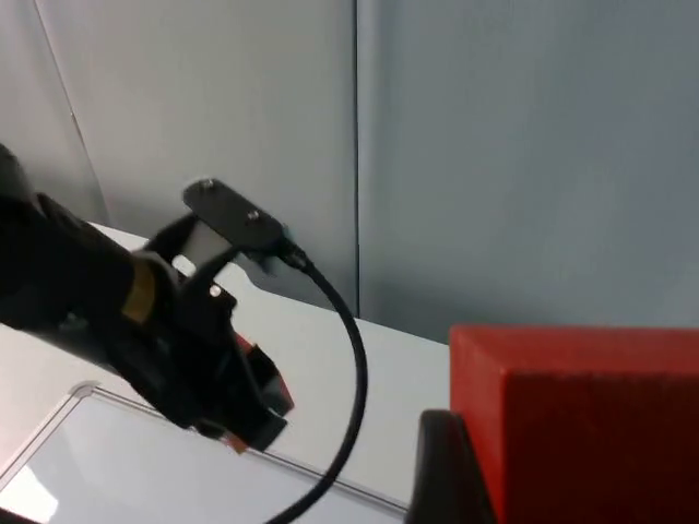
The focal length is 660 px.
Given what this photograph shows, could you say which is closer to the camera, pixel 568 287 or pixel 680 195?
pixel 680 195

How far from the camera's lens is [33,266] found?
0.25 metres

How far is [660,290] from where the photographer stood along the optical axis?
2.148 ft

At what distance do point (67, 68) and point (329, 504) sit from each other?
0.59m

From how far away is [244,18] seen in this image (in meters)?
0.65

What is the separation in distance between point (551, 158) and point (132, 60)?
0.46 meters

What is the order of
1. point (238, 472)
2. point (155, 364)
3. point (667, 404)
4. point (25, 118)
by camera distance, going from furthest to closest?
point (25, 118) → point (238, 472) → point (155, 364) → point (667, 404)

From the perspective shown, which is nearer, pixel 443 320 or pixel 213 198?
pixel 213 198

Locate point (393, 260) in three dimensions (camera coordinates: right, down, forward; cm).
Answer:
(5.4, -2.5, 78.2)

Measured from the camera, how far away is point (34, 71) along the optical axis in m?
0.83

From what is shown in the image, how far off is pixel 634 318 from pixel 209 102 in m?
0.51

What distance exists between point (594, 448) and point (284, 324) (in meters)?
0.70

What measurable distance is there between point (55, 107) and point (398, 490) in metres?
0.64

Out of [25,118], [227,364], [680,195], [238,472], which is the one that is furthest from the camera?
[25,118]

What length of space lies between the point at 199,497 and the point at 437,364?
0.28 metres

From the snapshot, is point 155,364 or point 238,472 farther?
point 238,472

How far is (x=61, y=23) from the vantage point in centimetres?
75.3

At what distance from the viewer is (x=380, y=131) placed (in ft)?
2.19

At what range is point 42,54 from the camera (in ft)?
2.62

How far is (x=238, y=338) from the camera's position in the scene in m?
0.37

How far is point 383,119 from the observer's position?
65.6 centimetres

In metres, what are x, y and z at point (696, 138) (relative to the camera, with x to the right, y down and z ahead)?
(0.280, -0.116, 0.541)

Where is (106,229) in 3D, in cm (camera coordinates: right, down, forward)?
(-32.9, -7.0, 91.1)
